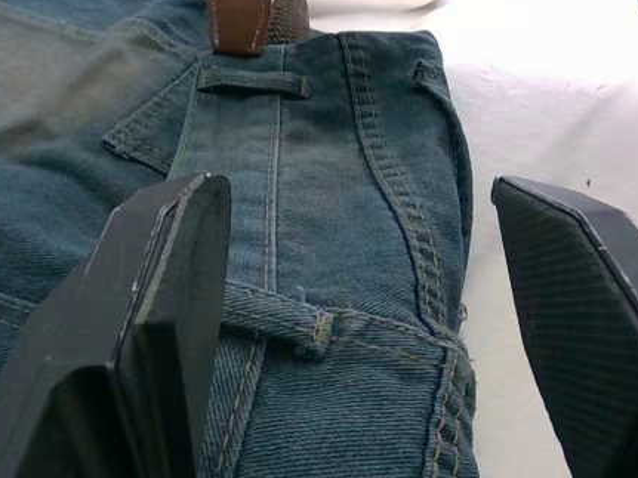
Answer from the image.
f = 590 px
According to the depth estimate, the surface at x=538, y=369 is 0.085 m from the camera.
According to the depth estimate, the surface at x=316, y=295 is 0.178 m from the camera.
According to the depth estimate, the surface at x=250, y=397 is 0.152 m from the camera.
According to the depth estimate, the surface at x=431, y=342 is 0.171 m from the camera.
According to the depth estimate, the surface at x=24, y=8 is 0.325 m from the camera.
